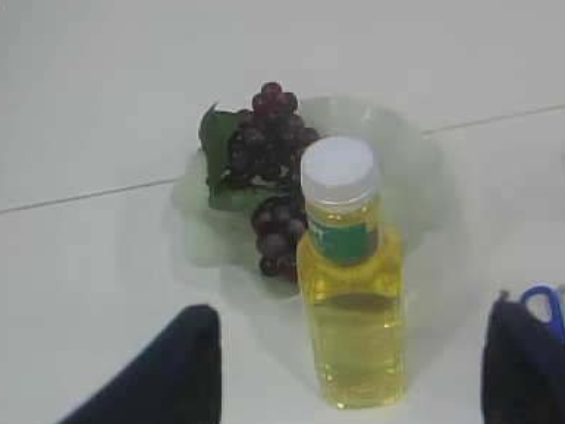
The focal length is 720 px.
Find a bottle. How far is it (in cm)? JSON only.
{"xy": [348, 253], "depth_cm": 38.7}
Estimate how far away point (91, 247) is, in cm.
60.8
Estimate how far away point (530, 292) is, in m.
0.539
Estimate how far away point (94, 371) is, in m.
0.522
